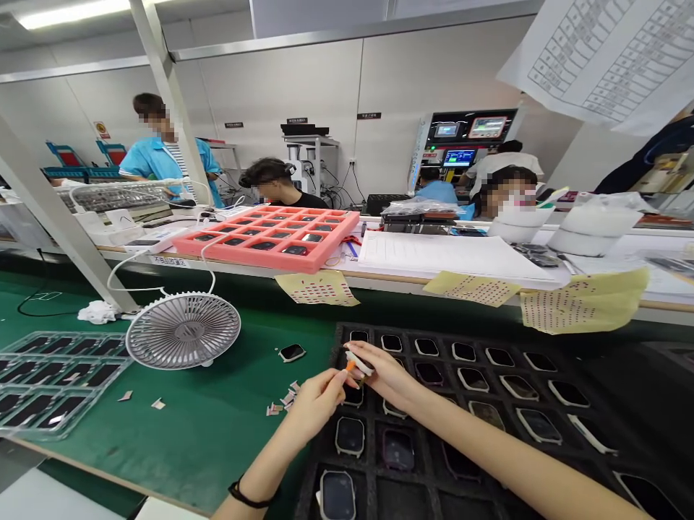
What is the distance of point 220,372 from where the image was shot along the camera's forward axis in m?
0.42

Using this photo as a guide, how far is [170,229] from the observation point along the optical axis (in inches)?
20.02

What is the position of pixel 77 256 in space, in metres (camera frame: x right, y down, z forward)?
(-0.594, -0.012, 0.434)

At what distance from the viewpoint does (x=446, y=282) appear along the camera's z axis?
386 mm

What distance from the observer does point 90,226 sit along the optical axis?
1.450 ft

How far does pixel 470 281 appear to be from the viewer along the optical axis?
1.253 ft

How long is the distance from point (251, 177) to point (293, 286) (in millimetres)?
920

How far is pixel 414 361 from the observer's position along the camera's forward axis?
1.496 ft

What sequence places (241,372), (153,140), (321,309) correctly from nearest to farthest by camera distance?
(241,372), (321,309), (153,140)

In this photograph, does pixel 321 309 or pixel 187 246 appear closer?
pixel 187 246

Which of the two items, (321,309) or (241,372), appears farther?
(321,309)

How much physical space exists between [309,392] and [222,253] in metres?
0.32

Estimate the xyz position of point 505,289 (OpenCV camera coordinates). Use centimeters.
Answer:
(23.8, 6.0, 38.6)

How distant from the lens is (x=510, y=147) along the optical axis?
7.957ft

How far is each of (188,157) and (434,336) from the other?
97.5 cm

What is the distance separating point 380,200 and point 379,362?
245.1 centimetres

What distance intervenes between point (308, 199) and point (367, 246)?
36.34 inches

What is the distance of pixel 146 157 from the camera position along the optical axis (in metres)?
1.24

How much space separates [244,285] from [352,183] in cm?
290.7

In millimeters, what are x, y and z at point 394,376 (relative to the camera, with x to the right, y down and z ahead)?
(62, 210, 322)

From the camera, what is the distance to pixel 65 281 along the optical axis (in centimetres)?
67.2

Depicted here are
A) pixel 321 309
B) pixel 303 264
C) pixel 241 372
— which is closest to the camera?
pixel 303 264
